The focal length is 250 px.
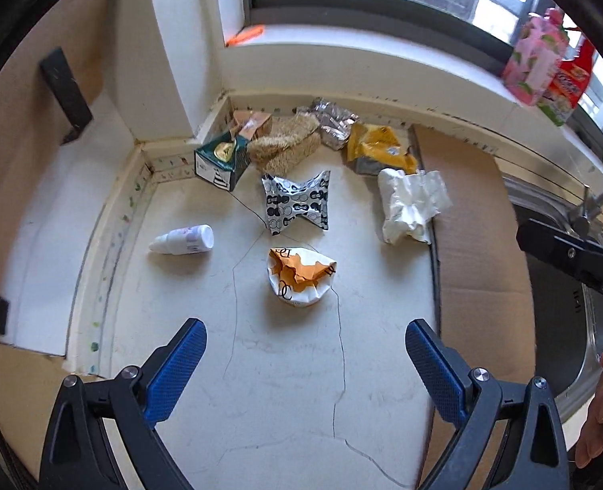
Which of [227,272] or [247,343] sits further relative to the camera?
[227,272]

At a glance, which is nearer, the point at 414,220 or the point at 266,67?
the point at 414,220

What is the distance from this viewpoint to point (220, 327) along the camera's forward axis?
19.2 cm

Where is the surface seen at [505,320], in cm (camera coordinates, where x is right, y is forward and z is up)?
(21.8, 18.7, -7.8)

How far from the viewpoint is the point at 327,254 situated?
0.732 feet

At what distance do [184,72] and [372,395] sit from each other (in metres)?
0.347

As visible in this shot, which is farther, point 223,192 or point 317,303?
point 223,192

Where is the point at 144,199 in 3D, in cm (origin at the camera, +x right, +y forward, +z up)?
(-18.6, 24.7, 5.5)

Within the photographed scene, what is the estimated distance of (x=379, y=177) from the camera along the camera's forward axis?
236 millimetres

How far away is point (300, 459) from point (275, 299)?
14.3cm

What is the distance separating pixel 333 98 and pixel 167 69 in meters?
0.202

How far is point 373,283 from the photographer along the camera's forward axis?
212mm

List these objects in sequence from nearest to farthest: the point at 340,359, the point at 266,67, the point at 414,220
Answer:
the point at 340,359, the point at 414,220, the point at 266,67

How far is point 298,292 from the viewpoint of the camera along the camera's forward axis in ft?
0.616

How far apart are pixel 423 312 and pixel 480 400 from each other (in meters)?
0.162

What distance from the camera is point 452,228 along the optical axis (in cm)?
22.8

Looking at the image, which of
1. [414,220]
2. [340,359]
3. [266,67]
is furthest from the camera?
[266,67]

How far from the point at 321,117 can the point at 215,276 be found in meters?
0.198

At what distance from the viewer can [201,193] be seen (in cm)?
25.1

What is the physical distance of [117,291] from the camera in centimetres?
19.9

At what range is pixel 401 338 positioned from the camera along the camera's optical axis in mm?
191

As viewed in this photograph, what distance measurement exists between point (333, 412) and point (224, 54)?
0.389 metres

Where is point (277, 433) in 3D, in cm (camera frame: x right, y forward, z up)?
(-2.0, 15.5, -15.1)
